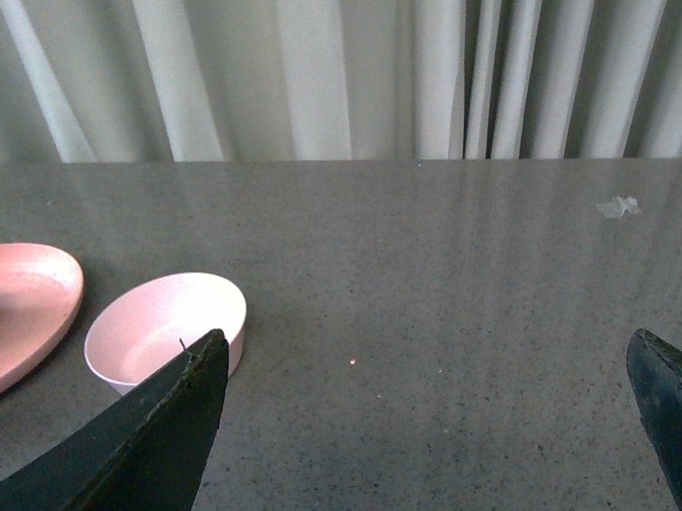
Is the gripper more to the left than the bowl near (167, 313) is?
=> no
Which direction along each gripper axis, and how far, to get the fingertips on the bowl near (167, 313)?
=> left by 19.8 centimeters, down by 19.5 centimeters and forward by 24.7 centimeters
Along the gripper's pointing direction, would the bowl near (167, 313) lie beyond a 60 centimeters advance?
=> no
